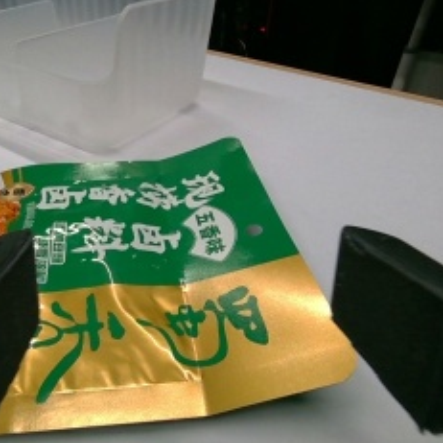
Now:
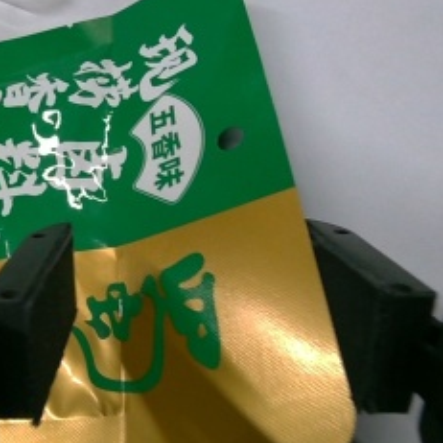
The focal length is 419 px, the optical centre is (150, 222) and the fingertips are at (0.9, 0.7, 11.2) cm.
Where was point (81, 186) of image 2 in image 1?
[152, 249]
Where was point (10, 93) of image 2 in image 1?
[93, 191]
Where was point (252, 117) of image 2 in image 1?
[265, 220]
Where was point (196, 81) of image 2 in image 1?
[225, 200]
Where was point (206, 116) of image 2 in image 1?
[235, 217]
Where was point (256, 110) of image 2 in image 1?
[268, 216]
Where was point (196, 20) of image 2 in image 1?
[220, 169]
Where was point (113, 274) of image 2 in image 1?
[182, 300]
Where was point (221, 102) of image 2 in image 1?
[244, 211]
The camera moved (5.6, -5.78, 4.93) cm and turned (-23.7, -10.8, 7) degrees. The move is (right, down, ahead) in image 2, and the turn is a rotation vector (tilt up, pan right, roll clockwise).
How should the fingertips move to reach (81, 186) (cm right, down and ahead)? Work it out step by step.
In image 1: (152, 249)
Lens distortion: small
Without the rotation = (152, 249) rotated by (23.7, 10.8, -7) degrees = (228, 62)
Disparity in x = 228 − 81 = 147 px
Pixels from centre = 228 − 150 = 78 px
Depth = (focal length × move right − pixels from centre × move ahead) / disparity = (419 × 5.6 − 78 × 4.93) / 147 = (2346.4 − 384.54) / 147 = 1961.86 / 147 = 13.3 cm
Right of the camera = (x − centre x) × depth / focal length = (81 − 150) × 13.3 / 419 = -2.2 cm
Down from the camera = (y − centre y) × depth / focal length = (186 − 222) × 13.3 / 419 = -1.1 cm
From the fingertips = (right, down, depth) − fingertips = (-2.2, -1.1, 13.3) − (0.9, 0.7, 11.2) = (-3.1, -1.8, 2.1) cm
Between the fingers? no
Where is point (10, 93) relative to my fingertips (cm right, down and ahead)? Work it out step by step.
In image 1: (93, 191)
Lens distortion: small
Without the rotation = (93, 191) rotated by (23.7, 10.8, -7) degrees = (156, 4)
Disparity in x = 156 − 10 = 146 px
Pixels from centre = 156 − 150 = 6 px
Depth = (focal length × move right − pixels from centre × move ahead) / disparity = (419 × 5.6 − 6 × 4.93) / 146 = (2346.4 − 29.58) / 146 = 2316.82 / 146 = 15.9 cm
Right of the camera = (x − centre x) × depth / focal length = (10 − 150) × 15.9 / 419 = -5.3 cm
Down from the camera = (y − centre y) × depth / focal length = (93 − 222) × 15.9 / 419 = -4.9 cm
From the fingertips = (right, down, depth) − fingertips = (-5.3, -4.9, 15.9) − (0.9, 0.7, 11.2) = (-6.2, -5.6, 4.7) cm
Between the fingers? no
